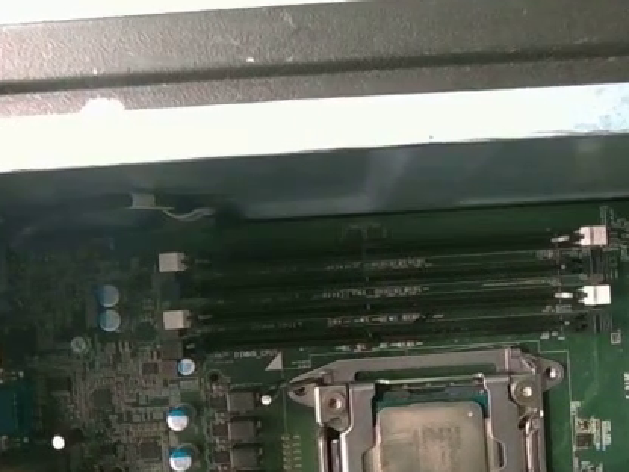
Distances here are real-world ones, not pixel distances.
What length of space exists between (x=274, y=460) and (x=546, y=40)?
186 millimetres

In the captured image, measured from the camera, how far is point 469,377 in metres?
0.214

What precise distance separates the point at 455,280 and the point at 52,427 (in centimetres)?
16.1

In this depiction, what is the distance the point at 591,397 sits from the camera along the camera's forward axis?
0.216m

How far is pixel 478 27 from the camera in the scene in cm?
7.6

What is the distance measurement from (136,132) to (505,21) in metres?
0.048

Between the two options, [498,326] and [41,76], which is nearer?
[41,76]

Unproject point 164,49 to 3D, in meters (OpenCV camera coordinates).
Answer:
(-0.019, -0.023, 0.077)

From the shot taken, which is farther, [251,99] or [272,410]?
[272,410]

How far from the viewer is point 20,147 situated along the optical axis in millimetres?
79

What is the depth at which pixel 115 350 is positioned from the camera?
8.89 inches

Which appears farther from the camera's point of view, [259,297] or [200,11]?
[259,297]

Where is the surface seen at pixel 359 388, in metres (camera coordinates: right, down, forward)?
(0.016, 0.055, 0.213)

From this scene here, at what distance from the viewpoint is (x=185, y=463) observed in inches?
8.38

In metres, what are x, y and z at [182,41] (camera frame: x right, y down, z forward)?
(-0.016, -0.024, 0.077)

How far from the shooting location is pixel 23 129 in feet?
0.259

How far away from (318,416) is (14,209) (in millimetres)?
120

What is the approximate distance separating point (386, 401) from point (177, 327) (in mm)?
79

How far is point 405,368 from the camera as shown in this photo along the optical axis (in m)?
0.218

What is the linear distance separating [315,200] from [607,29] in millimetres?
137

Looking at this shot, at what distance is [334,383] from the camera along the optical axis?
21.7cm
